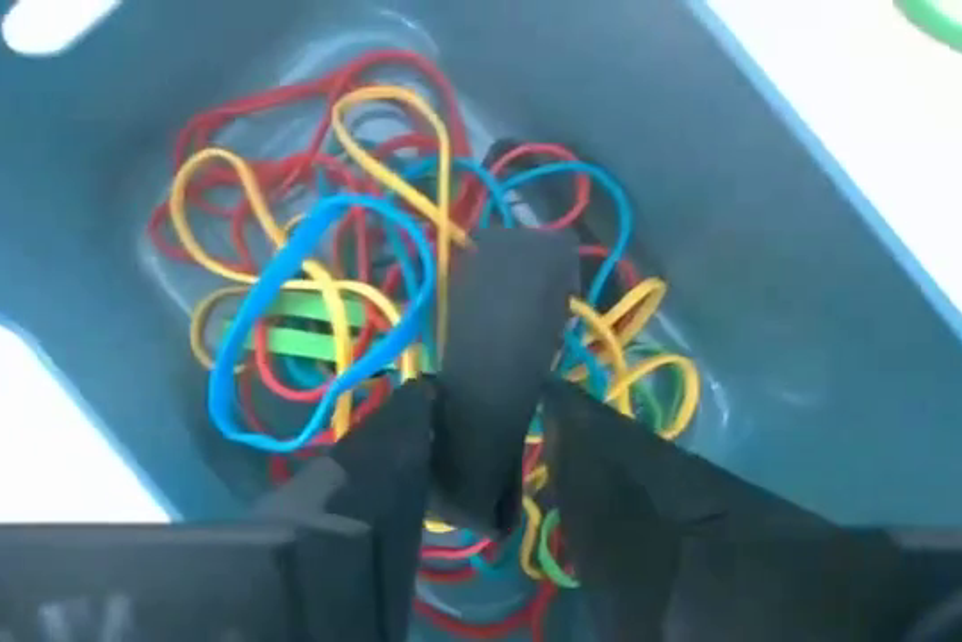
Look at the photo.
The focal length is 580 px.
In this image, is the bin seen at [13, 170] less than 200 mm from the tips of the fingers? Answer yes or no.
yes
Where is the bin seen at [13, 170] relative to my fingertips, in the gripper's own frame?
100 mm left / 43 mm up / 33 mm forward
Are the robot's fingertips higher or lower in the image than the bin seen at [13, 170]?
lower
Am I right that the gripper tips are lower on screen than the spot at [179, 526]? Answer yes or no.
no
